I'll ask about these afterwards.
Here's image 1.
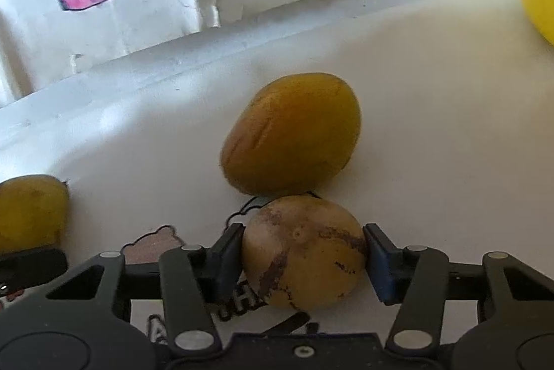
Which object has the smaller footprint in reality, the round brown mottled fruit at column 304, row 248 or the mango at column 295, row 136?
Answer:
round brown mottled fruit
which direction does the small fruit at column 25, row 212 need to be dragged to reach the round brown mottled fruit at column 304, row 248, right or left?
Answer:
right
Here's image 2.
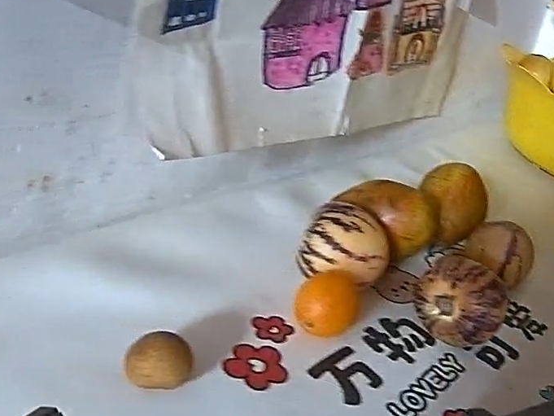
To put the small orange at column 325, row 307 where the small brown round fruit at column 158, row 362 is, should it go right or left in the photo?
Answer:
left
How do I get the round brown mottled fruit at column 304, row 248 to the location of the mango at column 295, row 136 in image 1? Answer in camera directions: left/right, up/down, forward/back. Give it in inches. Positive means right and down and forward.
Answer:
[-0.1, -1.4, +1.7]
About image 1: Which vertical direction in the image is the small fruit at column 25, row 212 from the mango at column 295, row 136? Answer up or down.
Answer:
down
